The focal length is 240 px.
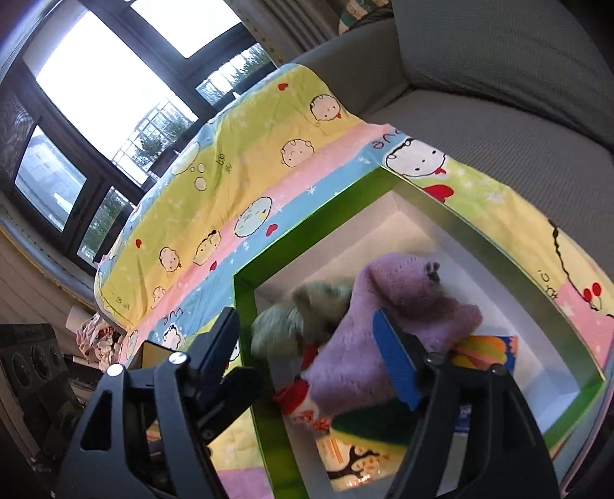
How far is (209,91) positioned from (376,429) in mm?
1293

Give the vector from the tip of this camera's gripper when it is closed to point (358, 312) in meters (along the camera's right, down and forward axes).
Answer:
(0.030, 0.001, 0.012)

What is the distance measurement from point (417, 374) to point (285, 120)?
52.8 centimetres

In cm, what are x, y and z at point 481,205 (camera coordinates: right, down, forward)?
(18.8, -5.0, 20.3)

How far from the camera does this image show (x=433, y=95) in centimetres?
40.2

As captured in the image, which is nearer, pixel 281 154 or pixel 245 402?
pixel 245 402

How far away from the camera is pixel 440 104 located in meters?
0.365

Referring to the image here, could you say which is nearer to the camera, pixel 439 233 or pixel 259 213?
pixel 439 233

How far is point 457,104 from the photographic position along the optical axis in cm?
33.6

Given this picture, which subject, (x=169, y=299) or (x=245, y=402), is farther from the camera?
(x=169, y=299)

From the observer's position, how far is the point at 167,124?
3.098ft

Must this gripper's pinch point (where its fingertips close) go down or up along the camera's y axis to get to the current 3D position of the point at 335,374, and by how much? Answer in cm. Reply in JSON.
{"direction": "down", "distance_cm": 2.9}

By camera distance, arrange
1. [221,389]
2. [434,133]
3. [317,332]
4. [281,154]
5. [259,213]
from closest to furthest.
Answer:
[221,389] < [317,332] < [434,133] < [259,213] < [281,154]

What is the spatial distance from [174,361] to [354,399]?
8.8cm

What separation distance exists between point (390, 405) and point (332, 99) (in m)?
0.557

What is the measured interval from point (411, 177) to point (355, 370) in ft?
0.880

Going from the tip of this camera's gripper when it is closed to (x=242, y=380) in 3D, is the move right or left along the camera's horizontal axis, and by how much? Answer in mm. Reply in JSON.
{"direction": "left", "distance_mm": 30}

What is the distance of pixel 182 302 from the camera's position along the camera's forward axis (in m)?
0.443

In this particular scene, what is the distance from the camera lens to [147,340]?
270mm

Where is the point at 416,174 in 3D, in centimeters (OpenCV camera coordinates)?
(14.7, -10.5, 28.5)

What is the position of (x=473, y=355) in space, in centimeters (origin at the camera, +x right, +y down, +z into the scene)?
(10.9, 6.8, 11.6)

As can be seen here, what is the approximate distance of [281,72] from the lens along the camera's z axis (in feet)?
1.498

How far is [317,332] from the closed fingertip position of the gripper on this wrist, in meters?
0.052

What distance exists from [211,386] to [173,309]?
472mm

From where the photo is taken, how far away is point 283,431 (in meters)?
0.138

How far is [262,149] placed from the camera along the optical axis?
0.483 meters

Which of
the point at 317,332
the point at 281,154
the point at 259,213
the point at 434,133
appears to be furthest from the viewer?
the point at 281,154
